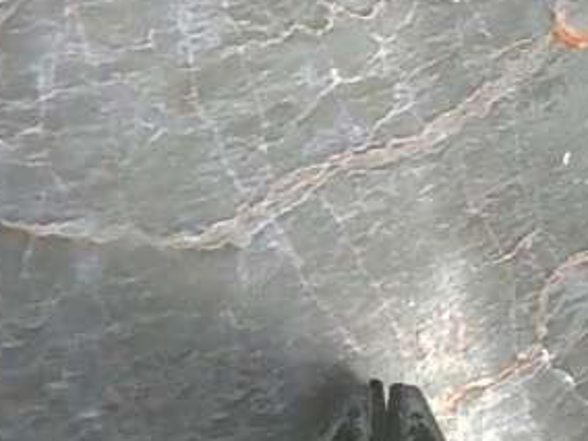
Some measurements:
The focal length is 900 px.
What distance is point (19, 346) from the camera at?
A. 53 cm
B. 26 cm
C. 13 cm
C. 13 cm
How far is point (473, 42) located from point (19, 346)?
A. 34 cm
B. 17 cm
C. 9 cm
C. 9 cm
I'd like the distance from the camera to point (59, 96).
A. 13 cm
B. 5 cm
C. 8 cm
A. 13 cm
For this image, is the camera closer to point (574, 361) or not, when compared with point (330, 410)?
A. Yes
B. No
B. No
